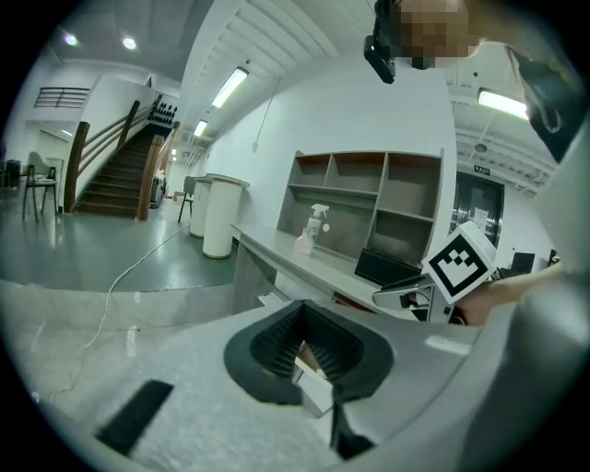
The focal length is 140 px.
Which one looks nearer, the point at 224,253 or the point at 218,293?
the point at 218,293

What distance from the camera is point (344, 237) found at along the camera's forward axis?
79.7cm

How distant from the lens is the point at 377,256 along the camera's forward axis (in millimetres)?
420

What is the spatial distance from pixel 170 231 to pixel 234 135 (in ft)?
6.761

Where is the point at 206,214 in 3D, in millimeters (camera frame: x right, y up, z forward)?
(-838, 186, 1150)

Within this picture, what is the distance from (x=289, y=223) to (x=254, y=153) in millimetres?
1188

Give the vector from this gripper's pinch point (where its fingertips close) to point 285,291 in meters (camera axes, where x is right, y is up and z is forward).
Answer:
(-0.102, -0.386, 0.904)

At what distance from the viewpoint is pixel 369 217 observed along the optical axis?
2.317ft

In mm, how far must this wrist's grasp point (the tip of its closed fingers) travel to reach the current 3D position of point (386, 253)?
491

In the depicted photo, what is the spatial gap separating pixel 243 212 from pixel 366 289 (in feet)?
5.214

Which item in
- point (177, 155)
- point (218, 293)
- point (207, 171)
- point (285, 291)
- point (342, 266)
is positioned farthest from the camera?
point (177, 155)

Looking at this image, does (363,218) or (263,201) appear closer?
(363,218)

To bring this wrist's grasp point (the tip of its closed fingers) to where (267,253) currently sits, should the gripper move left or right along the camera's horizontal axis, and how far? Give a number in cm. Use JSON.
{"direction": "left", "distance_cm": 13.4}

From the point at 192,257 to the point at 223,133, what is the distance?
11.204 feet

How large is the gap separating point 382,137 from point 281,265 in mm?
903

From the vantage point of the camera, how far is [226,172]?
2210mm

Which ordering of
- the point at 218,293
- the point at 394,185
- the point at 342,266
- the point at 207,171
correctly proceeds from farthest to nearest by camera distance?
the point at 207,171 > the point at 218,293 > the point at 394,185 > the point at 342,266

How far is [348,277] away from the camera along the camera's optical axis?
431 millimetres

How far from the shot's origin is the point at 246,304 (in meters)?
0.921

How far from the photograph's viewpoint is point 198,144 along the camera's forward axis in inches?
147.87

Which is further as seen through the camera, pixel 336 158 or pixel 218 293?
pixel 218 293

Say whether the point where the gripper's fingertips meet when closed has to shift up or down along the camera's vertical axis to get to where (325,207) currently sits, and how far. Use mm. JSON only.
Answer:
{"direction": "up", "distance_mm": 193}

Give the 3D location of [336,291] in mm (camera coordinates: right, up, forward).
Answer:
(107, -157, 356)

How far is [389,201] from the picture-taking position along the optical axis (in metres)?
0.638

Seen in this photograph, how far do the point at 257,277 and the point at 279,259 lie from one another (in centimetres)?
49.6

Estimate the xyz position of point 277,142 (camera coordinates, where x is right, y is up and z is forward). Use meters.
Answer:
(-0.205, 0.961, 1.290)

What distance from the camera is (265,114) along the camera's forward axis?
5.008 feet
